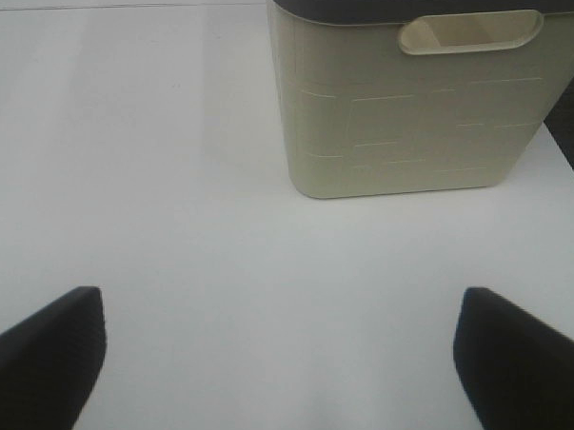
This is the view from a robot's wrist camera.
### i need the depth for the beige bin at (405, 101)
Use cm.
35.1 centimetres

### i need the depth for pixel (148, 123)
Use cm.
51.1 centimetres

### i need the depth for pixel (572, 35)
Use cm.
31.6 centimetres

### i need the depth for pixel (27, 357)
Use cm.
8.6 centimetres

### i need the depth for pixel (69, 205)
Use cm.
44.1 centimetres

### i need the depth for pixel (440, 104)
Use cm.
35.8 centimetres

